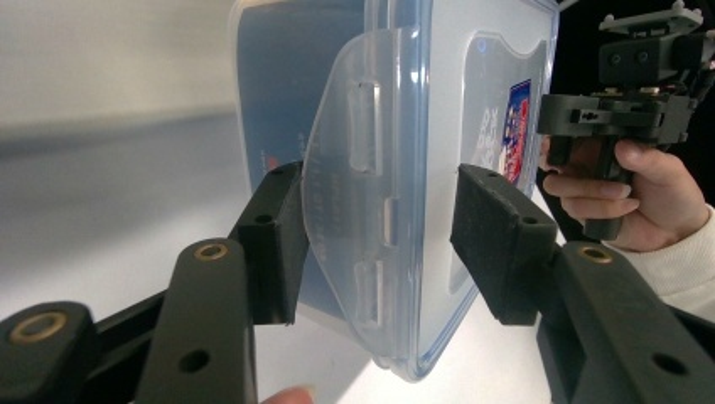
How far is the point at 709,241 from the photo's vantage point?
297mm

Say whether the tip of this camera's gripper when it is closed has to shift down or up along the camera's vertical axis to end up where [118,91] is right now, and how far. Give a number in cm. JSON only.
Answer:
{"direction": "up", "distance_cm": 3.9}

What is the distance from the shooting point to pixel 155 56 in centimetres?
15.4

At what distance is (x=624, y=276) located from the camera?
2.61 inches

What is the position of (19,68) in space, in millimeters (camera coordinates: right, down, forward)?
(-112, -45, 121)

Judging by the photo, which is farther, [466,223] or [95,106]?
[95,106]

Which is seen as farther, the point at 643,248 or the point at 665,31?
the point at 643,248

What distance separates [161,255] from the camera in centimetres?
13.5

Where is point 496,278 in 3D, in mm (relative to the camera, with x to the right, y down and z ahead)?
(33, 18, 87)

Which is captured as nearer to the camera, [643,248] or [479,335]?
[479,335]

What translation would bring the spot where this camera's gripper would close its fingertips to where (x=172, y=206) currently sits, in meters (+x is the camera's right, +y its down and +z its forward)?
(-0.078, 0.006, 0.037)

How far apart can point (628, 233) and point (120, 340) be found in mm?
369

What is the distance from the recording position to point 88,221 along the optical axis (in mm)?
122

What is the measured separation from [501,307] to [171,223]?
12.2 centimetres

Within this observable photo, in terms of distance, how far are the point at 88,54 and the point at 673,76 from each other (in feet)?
1.152

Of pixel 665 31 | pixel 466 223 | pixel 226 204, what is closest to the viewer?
pixel 466 223

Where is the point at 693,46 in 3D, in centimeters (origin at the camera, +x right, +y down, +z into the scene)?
(22.6, -10.5, 24.5)

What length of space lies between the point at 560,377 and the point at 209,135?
0.160 metres

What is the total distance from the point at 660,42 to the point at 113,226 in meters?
0.339

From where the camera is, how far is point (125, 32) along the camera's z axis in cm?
14.6

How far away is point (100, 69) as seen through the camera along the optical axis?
0.452 ft

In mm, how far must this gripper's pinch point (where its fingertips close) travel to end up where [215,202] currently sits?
85

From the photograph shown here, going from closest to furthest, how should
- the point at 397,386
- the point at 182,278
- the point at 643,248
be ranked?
the point at 182,278, the point at 397,386, the point at 643,248

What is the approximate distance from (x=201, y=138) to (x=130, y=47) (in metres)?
0.044

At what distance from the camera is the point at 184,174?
15.4 cm

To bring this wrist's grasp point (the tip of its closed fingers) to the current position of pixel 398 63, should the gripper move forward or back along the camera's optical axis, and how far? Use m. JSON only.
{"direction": "back", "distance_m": 0.023}

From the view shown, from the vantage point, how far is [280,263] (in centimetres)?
8.0
